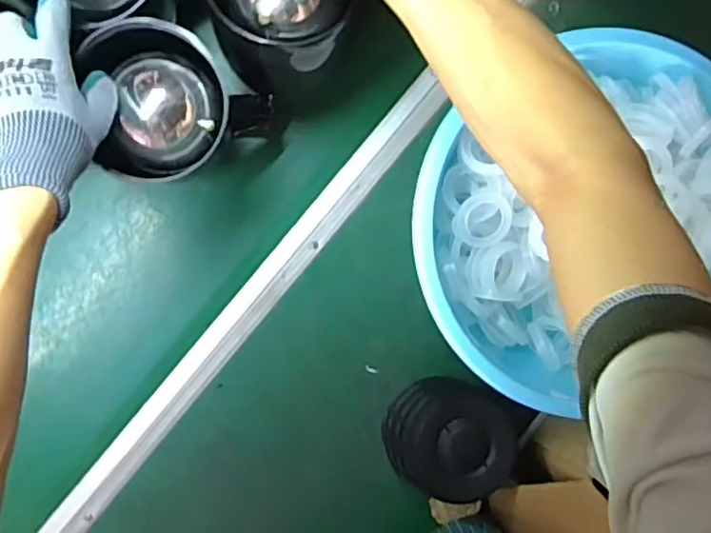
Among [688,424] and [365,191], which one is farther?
[365,191]

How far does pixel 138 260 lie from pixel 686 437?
593mm

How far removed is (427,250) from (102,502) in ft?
1.53

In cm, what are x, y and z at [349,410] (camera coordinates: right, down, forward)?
(-0.7, 16.6, 70.8)

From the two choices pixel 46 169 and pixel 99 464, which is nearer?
pixel 46 169

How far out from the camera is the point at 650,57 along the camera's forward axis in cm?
60.2

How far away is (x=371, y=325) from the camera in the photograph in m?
0.71

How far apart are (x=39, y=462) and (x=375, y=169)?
1.645 feet

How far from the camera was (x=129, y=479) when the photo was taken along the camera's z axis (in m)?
0.69

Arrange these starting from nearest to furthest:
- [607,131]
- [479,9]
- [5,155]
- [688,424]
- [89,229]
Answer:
[688,424], [607,131], [479,9], [5,155], [89,229]

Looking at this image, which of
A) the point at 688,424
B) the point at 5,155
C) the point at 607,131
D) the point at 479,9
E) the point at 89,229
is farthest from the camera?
the point at 89,229

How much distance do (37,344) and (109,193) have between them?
0.18m

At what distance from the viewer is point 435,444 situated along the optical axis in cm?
63.5

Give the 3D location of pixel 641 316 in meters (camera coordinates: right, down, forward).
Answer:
(0.116, 0.020, 0.250)

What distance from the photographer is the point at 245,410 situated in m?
0.70

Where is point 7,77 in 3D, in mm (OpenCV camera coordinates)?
(-238, -129, 419)

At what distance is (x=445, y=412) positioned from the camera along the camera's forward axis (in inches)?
25.25

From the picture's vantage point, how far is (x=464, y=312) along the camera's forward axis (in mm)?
647

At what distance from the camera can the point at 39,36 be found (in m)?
0.44

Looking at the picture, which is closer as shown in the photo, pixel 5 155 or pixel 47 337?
pixel 5 155

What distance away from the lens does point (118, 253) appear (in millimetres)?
679

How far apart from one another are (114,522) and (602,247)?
63.6cm

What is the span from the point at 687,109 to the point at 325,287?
40.7 centimetres
